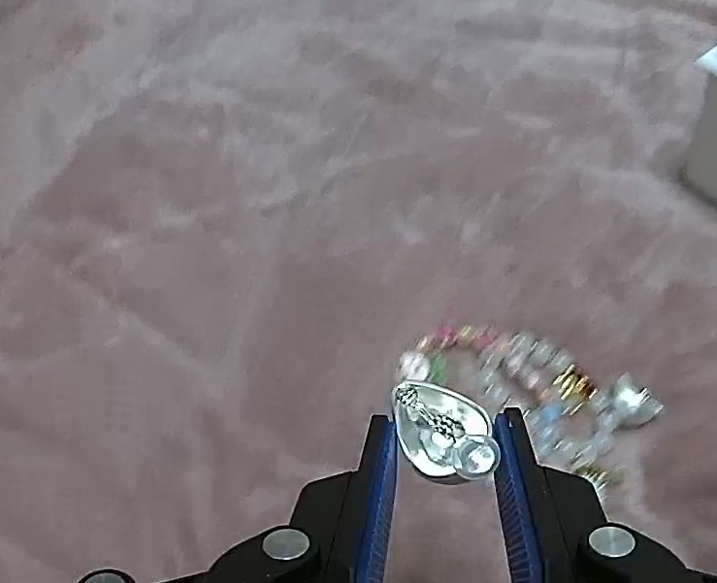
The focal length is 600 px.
**Question:** What's the range from the camera to the point at column 380, row 292 (millimeters)? No need to be exact. Tell me briefly.
**Answer:** Roughly 302 mm from the viewpoint.

**Question:** what is distance of the point at column 371, row 217 to the camera
In millimeters, please. No need to be exact. Tell me briefly.
**Answer:** Maybe 332 mm.

**Question:** camera to the point at column 154, row 323 distance pls
In millimeters, please. No need to be exact. Tell me briefly.
**Answer:** About 290 mm.

**Question:** The point at column 567, row 231: more than 240 mm from the lens or not?
**Answer:** yes

**Question:** Which has the larger depth value, the point at column 457, row 573 or the point at column 391, row 242? Tell me briefly.
**Answer:** the point at column 391, row 242

**Question:** What distance separates the point at column 342, row 443 from the camera (millimeters)? No need to be exact. Tell me briefly.
**Answer:** 256 mm or so.

**Question:** How far from the point at column 391, row 242 is the point at column 567, row 231 (millimeters)? No need to be exact. Tell me briefly.
**Answer:** Looks like 99 mm.

**Question:** I'm wondering how far the point at column 371, row 217 is from the point at column 380, row 292. In millimeters, please. No need to be exact. Tell me briefly.
**Answer:** Looks like 51 mm.

